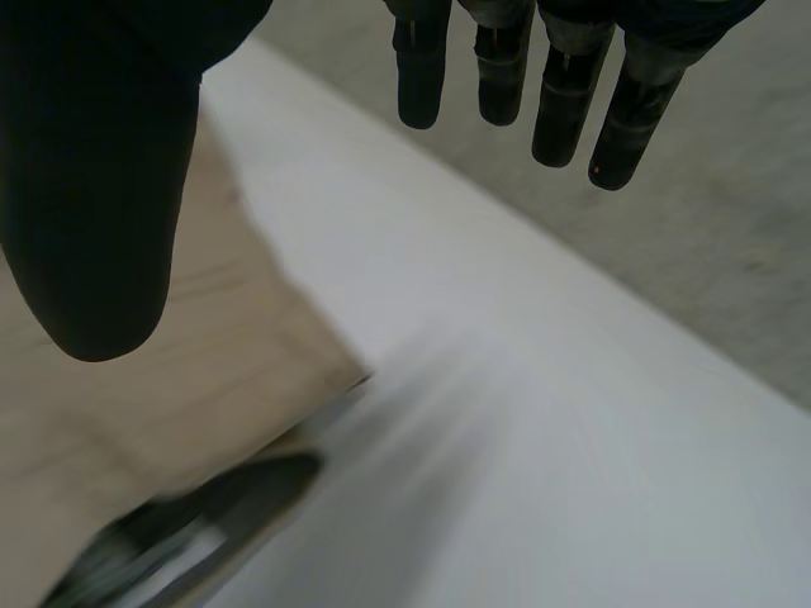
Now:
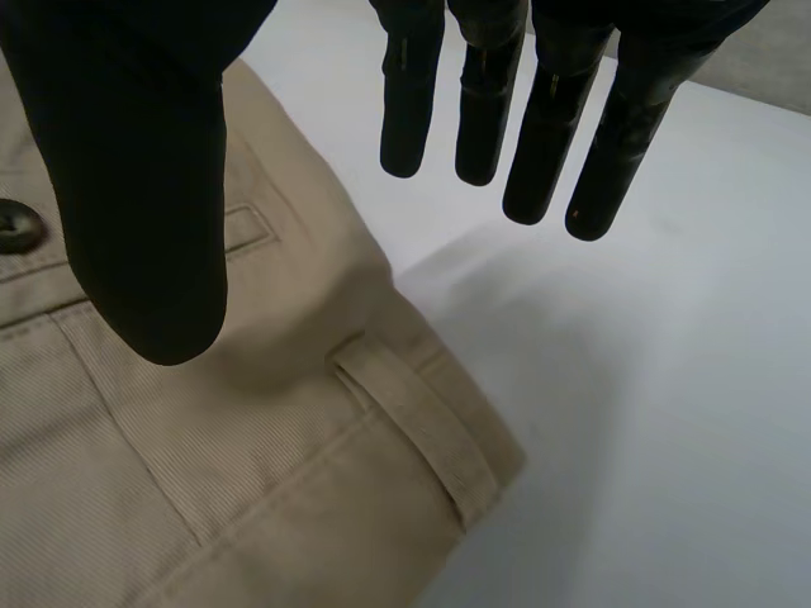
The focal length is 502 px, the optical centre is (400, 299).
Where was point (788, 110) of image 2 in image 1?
[551, 238]
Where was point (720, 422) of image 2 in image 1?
[436, 455]
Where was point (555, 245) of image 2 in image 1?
[361, 313]
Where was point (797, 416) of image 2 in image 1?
[483, 455]
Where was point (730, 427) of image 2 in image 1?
[441, 458]
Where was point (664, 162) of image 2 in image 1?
[457, 262]
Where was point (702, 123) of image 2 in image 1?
[492, 236]
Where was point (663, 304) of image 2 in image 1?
[424, 369]
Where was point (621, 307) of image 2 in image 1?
[395, 367]
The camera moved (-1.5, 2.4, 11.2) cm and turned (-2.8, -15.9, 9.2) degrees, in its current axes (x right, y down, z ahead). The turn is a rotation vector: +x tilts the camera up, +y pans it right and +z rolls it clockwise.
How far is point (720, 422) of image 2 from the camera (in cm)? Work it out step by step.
Same point in image 1: (436, 455)
Lens distortion: small
Without the rotation = (436, 455) rotated by (2.8, 15.9, -9.2) degrees = (605, 418)
Parallax in x = 605 − 720 = -115 px
Pixels from centre = 605 − 400 = 205 px
Depth = (focal length × move right − pixels from centre × move ahead) / parallax = (502 × (-1.5) − 205 × 11.2) / (-115) = (-753 − 2296) / (-115) = -3049 / (-115) = 26.5 cm
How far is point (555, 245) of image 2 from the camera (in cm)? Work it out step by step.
Same point in image 1: (361, 313)
Lens distortion: small
Without the rotation = (361, 313) rotated by (2.8, 15.9, -9.2) degrees = (502, 283)
Parallax in x = 502 − 555 = -53 px
Pixels from centre = 502 − 400 = 102 px
Depth = (focal length × move right − pixels from centre × move ahead) / parallax = (502 × (-1.5) − 102 × 11.2) / (-53) = (-753 − 1142.4) / (-53) = -1895.4 / (-53) = 35.8 cm
